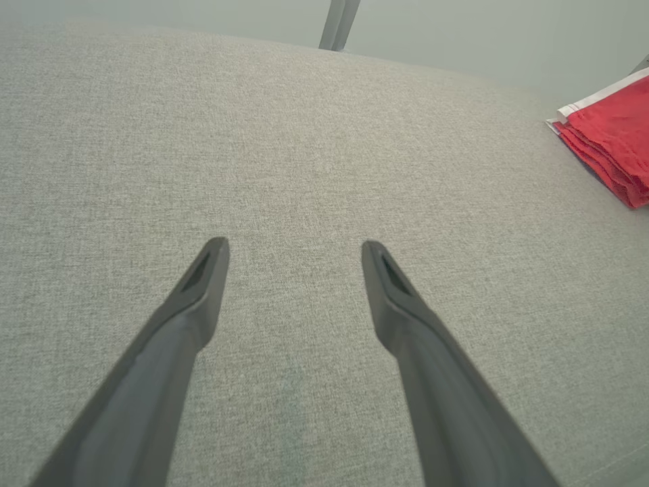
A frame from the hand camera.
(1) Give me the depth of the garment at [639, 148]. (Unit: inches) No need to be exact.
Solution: I'd say 14 in.
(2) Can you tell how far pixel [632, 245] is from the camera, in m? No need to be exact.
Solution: Close to 0.32 m.
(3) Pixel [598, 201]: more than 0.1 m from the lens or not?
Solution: yes
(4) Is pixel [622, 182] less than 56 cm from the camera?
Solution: yes
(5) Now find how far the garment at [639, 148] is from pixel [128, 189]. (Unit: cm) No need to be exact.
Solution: Roughly 49 cm.
